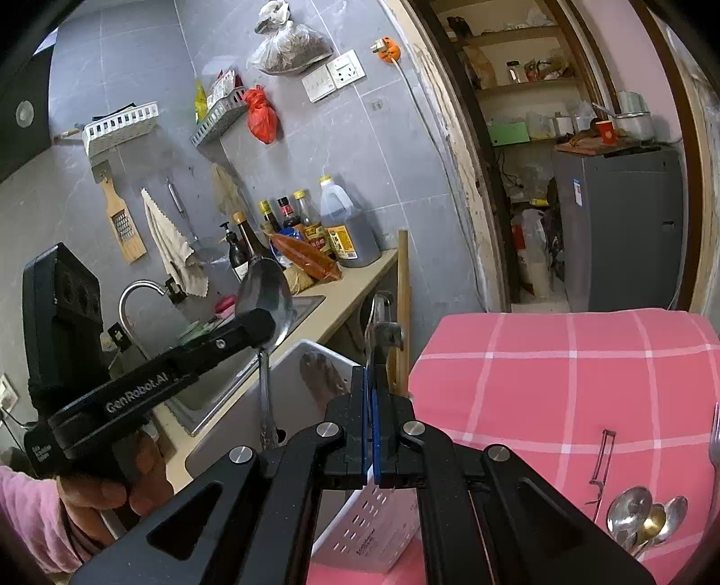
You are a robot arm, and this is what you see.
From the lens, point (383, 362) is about 11.1 centimetres away.
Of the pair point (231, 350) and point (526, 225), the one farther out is point (526, 225).
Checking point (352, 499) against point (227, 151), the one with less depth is point (352, 499).
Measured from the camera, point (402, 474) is 6.5 centimetres away.
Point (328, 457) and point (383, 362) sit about 4.9 centimetres from each other.
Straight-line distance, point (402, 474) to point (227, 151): 109.2 centimetres.
